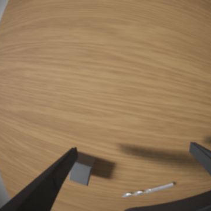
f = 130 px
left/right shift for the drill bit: 0.9 inches to the right
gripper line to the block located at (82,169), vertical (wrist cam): 1.1 inches down
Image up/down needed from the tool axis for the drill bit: Down
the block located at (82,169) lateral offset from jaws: 2.0 inches to the left
